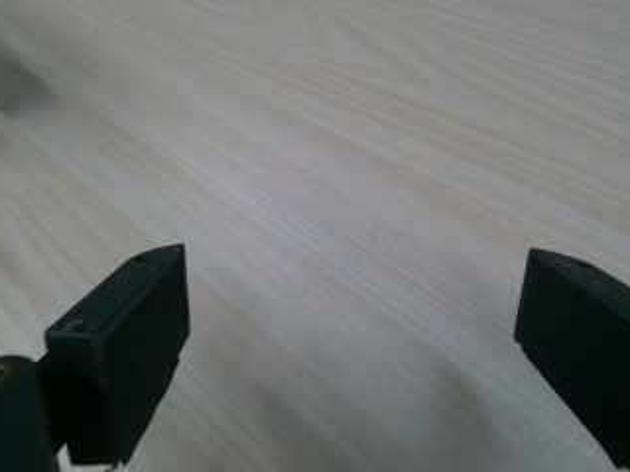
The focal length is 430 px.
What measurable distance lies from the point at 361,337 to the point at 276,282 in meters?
0.03

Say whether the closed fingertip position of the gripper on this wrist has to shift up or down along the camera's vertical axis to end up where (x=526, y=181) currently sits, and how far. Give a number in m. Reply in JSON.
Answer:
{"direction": "up", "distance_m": 0.027}

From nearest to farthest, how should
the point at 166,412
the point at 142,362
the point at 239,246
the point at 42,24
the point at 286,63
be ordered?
the point at 142,362 < the point at 166,412 < the point at 239,246 < the point at 286,63 < the point at 42,24

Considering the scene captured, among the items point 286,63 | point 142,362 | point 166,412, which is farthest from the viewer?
point 286,63

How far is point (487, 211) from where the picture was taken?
0.15m

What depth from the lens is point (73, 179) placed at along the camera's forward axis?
0.16 meters

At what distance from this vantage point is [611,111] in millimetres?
181

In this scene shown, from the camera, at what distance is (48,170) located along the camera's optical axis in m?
0.17

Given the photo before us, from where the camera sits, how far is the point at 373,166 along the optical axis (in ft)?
0.54

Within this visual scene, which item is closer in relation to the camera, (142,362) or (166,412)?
(142,362)

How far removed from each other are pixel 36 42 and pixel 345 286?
210 millimetres

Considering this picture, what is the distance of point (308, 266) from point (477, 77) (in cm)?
12.5

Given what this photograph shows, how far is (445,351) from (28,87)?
0.21 m

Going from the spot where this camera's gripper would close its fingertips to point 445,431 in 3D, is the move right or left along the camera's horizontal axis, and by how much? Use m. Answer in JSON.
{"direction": "right", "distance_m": 0.027}

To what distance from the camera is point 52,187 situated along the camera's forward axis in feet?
0.53

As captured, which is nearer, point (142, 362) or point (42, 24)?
point (142, 362)

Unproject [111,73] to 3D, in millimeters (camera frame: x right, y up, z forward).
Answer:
(-97, 77, 202)

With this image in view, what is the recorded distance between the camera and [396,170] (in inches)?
6.46

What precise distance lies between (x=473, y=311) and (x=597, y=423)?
0.06 m

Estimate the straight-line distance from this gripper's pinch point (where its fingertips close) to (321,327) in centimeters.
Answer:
2.7

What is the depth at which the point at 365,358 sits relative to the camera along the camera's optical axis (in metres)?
0.12

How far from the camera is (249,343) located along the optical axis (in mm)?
127

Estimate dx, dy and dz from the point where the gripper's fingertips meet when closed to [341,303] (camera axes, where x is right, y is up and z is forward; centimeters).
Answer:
(0.1, -1.5, 2.1)

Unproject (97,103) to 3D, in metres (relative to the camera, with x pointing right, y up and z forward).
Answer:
(-0.097, 0.060, 0.190)

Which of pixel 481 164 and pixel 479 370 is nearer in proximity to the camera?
pixel 479 370

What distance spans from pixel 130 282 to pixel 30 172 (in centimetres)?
12.7

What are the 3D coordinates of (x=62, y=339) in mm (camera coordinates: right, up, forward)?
(-35, -14, 59)
